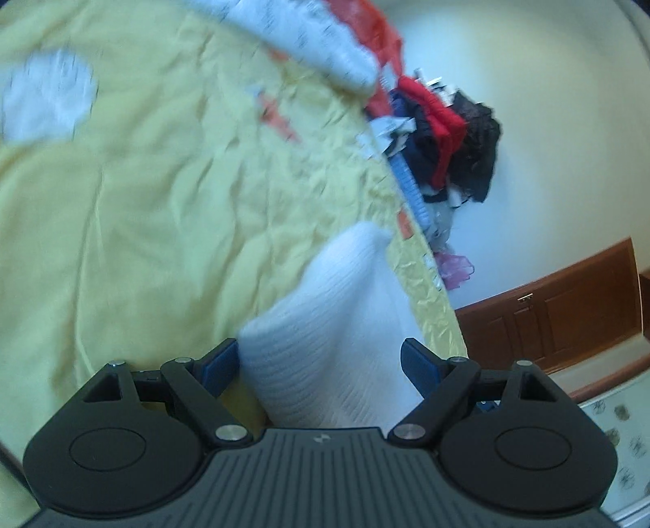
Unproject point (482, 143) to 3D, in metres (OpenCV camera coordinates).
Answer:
(0.957, -0.768, 1.526)

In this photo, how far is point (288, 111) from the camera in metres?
0.301

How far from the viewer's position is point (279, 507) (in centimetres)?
4.1

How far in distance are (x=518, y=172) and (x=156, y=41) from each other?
93.14 inches

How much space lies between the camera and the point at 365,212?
391mm

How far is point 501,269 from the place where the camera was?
2.055 metres

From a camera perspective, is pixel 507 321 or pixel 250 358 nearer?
pixel 250 358

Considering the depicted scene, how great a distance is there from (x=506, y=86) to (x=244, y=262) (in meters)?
2.501

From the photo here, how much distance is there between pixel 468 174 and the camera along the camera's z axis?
5.550ft

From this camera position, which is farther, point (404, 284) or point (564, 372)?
point (564, 372)

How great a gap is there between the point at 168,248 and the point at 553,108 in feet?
8.553

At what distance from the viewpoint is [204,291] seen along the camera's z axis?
142mm

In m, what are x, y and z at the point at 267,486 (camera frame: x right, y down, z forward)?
(-0.010, 0.039, 0.045)

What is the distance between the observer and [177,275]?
0.431 ft

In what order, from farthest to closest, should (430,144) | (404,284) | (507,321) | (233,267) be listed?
(507,321) → (430,144) → (404,284) → (233,267)

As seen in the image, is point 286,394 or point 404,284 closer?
point 286,394

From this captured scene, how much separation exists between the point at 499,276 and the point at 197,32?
2.408 m

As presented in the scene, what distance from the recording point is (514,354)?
2129mm

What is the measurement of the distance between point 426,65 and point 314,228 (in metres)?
2.407

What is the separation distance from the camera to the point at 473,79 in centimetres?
176.5

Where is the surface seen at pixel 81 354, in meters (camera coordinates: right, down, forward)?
(-0.086, 0.029, 0.081)

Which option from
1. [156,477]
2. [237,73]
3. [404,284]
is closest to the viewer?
[156,477]

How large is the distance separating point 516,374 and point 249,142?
0.221 meters
